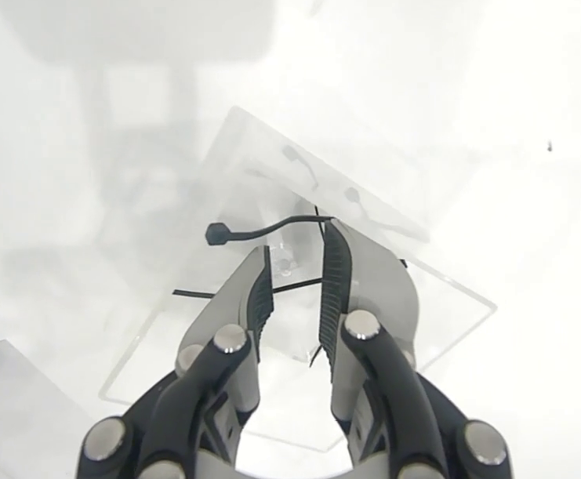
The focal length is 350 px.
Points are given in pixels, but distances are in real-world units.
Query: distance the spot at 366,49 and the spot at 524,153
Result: 73 mm.
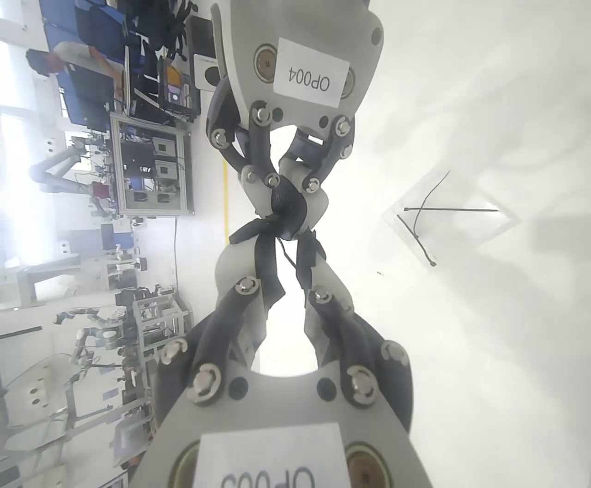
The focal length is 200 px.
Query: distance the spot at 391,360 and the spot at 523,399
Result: 308 mm.
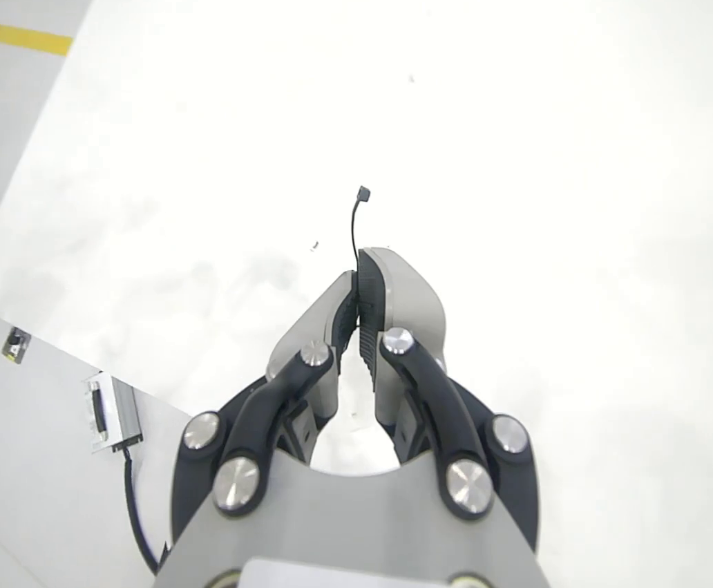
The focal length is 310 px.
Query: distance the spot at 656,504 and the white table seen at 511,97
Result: 360 mm.
